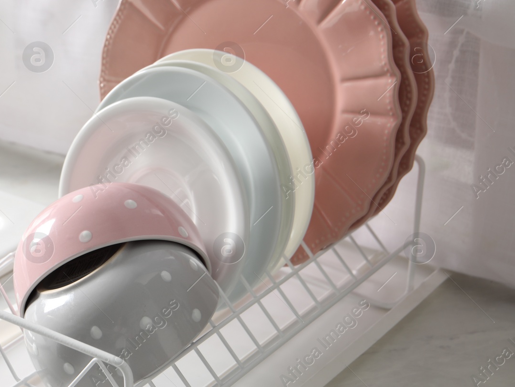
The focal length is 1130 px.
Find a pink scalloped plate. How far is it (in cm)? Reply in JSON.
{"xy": [278, 40], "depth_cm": 90.3}
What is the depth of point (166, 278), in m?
0.730
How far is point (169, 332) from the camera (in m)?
0.731
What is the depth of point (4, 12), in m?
1.203
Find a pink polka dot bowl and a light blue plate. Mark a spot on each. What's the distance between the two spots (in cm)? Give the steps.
Pink polka dot bowl: pixel (97, 230), depth ≈ 73.5 cm
Light blue plate: pixel (239, 151), depth ≈ 84.1 cm
Gap across the image ≈ 11.4 cm
Depth gap = 84.1 - 73.5 = 10.6 cm
Distance = sqrt(gap across the image^2 + depth gap^2) = sqrt(11.4^2 + 10.6^2) = 15.6 cm
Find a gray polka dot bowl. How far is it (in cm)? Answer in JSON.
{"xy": [120, 313], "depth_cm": 71.9}
